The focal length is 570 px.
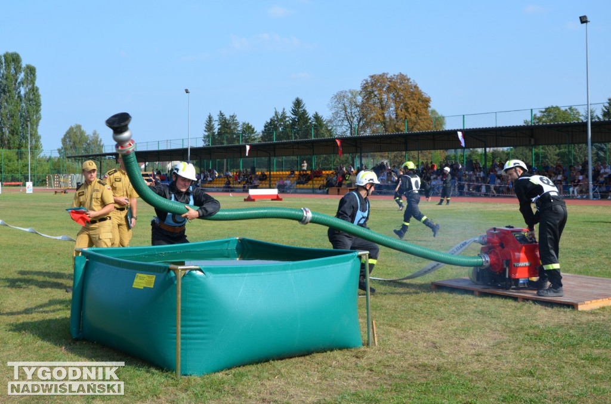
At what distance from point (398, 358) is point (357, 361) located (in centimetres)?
42

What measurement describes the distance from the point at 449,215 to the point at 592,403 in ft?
59.1

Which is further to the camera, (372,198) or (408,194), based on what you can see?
(372,198)

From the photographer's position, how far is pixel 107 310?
5266 mm

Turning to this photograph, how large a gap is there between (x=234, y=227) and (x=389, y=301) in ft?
37.2

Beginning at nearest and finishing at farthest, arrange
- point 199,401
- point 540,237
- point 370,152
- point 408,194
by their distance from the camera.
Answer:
point 199,401 < point 540,237 < point 408,194 < point 370,152

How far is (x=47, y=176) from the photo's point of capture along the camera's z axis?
236ft

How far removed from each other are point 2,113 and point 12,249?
7652cm

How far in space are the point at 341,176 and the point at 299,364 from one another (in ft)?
132

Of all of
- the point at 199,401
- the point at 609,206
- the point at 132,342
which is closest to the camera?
the point at 199,401

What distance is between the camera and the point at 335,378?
15.6 feet

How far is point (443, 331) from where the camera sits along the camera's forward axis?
6.27 metres

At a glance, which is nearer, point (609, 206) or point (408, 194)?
point (408, 194)

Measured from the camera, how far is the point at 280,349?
16.6 feet

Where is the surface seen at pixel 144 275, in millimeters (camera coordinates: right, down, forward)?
(-1376, 628, 4867)

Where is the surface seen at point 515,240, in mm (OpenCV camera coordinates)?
(2876, 532, 7801)

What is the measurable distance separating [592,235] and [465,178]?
24.0 m

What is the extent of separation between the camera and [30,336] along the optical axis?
5.93m

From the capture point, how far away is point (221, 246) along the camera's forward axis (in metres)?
7.27

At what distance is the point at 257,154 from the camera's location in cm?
5819

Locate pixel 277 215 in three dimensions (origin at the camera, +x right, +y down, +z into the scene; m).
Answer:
(-0.30, 0.14, 5.95)

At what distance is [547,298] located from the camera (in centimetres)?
745

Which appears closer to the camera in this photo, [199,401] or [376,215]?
[199,401]
